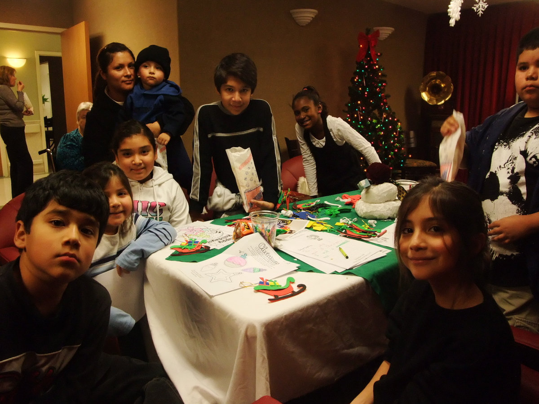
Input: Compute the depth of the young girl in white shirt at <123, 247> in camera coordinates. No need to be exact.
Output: 1.9 meters
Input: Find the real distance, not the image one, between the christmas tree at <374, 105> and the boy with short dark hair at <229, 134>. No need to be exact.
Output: 2.5 meters
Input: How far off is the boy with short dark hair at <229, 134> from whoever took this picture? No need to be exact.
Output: 2.3 meters
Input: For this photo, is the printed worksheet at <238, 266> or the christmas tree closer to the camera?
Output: the printed worksheet
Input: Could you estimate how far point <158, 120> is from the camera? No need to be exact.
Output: 2.4 meters
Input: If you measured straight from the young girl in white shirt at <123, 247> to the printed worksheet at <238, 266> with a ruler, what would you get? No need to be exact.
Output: 0.4 meters
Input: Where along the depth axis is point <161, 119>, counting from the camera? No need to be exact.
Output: 2.4 meters
